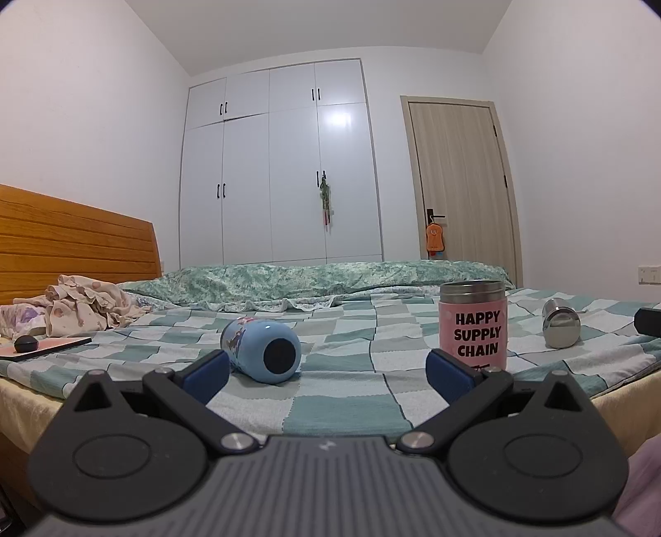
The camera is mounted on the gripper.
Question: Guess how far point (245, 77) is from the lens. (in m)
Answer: That's 2.516 m.

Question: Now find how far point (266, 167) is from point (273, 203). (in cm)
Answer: My estimate is 33.7 cm.

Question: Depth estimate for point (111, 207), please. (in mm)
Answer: The camera is 1640 mm from point (111, 207).

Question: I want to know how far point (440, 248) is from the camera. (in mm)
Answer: I'd estimate 2329 mm.

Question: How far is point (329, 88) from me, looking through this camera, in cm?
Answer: Its depth is about 245.5 cm.

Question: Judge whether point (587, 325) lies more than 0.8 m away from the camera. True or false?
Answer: false

